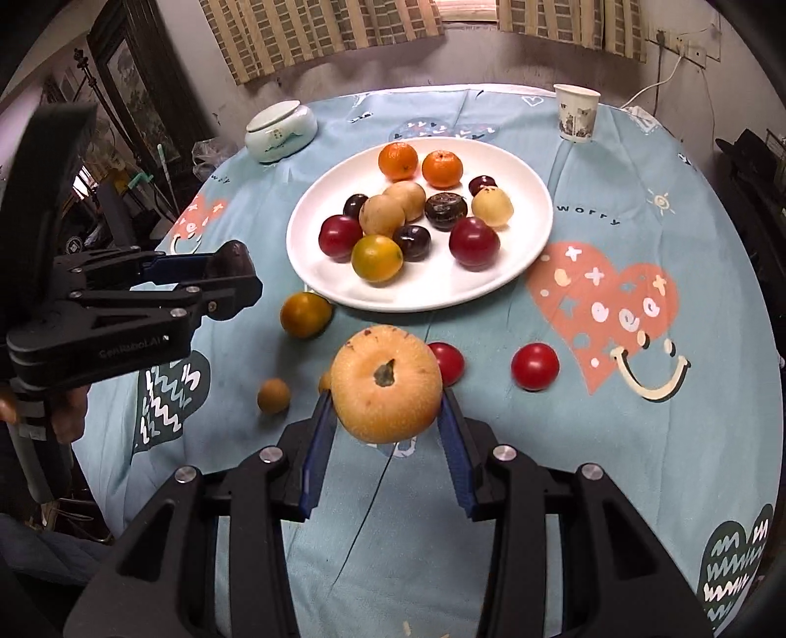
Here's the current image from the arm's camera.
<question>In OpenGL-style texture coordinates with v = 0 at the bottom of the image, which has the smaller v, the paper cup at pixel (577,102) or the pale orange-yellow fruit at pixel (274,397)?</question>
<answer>the pale orange-yellow fruit</answer>
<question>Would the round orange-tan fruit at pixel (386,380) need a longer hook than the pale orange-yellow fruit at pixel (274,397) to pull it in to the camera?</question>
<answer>no</answer>
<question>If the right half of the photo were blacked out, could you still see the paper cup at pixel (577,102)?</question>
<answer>no</answer>
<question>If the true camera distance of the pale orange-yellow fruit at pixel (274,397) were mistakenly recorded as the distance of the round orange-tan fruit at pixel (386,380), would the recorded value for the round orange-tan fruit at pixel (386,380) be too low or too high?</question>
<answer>too high</answer>
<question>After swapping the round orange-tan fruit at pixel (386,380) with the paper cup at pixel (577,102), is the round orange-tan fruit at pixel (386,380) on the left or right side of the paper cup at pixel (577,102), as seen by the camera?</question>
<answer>right</answer>
